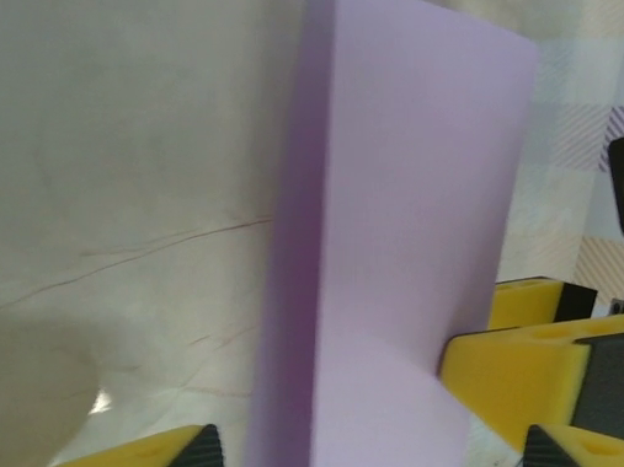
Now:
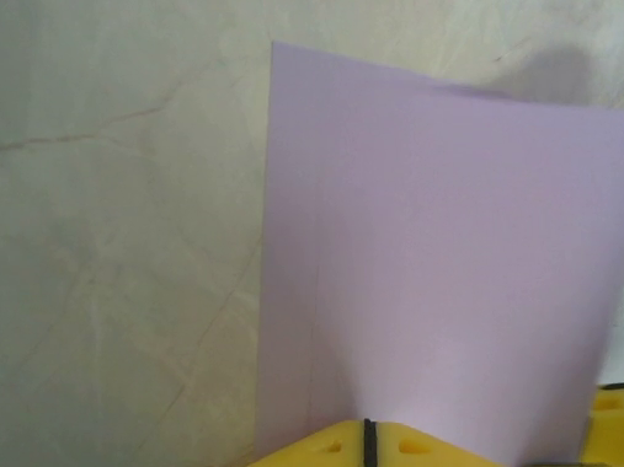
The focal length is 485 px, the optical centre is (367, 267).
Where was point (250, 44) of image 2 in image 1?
out of view
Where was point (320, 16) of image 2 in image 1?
out of view
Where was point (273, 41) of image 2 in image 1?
out of view
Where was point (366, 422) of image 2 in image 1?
on the gripper
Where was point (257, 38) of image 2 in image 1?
out of view
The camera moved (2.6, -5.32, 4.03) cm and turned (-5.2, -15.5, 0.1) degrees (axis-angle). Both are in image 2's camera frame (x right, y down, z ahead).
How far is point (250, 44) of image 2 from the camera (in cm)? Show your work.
In image 1: out of view, so can't triangulate
Estimated depth ~ 6.1 cm
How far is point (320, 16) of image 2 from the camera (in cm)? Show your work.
In image 1: out of view, so can't triangulate
Estimated depth ~ 6.7 cm
